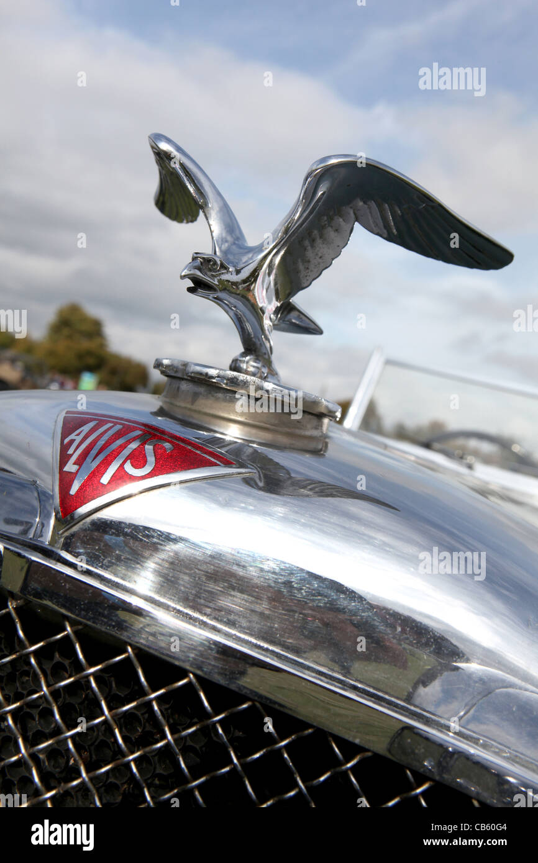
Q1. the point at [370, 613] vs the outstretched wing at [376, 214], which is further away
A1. the outstretched wing at [376, 214]

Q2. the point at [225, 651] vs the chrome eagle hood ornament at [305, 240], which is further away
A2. the chrome eagle hood ornament at [305, 240]

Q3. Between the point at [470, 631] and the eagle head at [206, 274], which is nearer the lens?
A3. the point at [470, 631]

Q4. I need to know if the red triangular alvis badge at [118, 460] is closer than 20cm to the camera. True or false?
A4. false

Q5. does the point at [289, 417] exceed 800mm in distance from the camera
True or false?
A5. false

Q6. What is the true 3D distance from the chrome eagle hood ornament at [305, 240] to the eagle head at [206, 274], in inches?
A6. 1.7in

